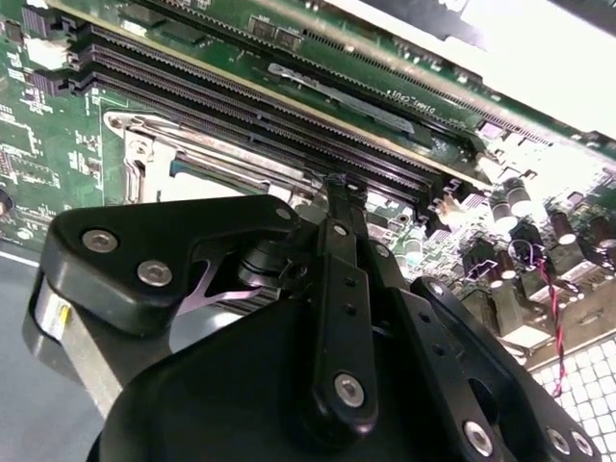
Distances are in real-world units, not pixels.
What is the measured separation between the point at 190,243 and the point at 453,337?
0.073 meters

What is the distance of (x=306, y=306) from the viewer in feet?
0.286

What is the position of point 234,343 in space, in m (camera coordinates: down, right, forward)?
(0.021, -0.013, 0.070)

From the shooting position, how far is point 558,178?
0.146 meters

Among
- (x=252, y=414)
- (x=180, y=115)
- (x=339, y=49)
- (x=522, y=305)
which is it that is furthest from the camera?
(x=522, y=305)

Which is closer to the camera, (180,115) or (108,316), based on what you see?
(108,316)

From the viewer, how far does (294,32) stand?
0.394 feet

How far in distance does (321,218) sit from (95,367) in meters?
0.087

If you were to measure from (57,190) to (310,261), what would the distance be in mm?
152

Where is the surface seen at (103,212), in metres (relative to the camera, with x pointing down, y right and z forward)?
(-0.004, -0.043, 0.080)

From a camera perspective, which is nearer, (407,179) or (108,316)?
(108,316)

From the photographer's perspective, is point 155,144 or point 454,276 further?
point 454,276

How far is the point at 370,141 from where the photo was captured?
0.142 meters

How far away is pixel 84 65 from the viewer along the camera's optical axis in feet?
0.422

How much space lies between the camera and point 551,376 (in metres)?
0.170

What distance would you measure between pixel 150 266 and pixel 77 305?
0.58 inches

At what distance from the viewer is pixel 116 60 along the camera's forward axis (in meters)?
0.131

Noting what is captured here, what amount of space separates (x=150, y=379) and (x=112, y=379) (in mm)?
12

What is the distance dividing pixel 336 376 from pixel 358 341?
0.012 m

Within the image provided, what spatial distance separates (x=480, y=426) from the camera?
2.62 inches

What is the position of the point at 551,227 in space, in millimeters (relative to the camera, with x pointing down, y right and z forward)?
(-1, 105, 162)

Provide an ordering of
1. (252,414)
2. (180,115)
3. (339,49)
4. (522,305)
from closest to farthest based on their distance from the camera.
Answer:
(252,414) < (339,49) < (180,115) < (522,305)

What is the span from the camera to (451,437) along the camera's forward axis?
6.2 centimetres
